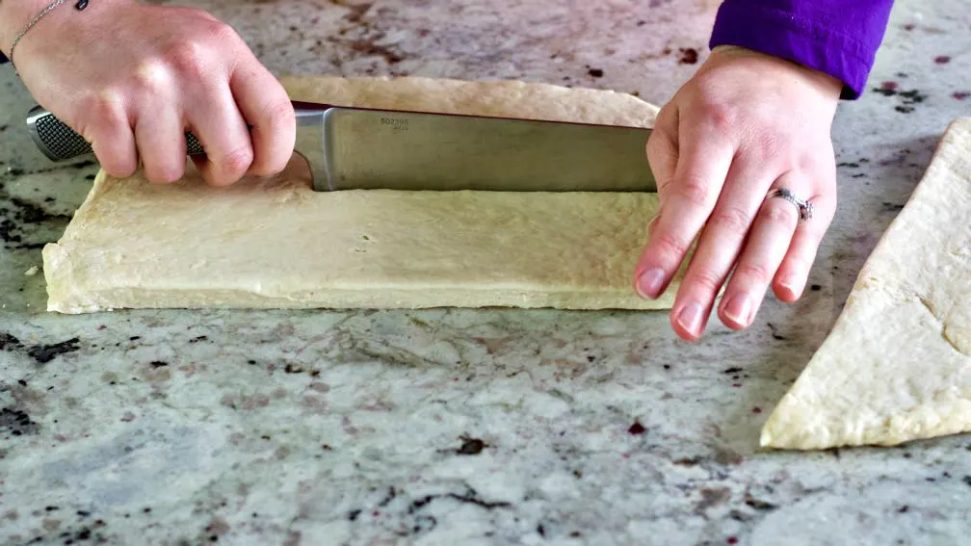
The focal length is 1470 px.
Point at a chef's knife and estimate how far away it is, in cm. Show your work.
Pixel: (435, 150)
Edges: (32, 131), (648, 166)
Size in pixels = √((648 − 32)² + (166 − 131)²) = 617 px
Physical size ≈ 33.0 cm
Distance from the camera = focal length × physical size / size in pixels = 1470 × 33.0 / 617 = 78.6 cm
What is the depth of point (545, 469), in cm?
67.0
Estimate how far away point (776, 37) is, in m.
0.752
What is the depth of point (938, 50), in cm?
95.5
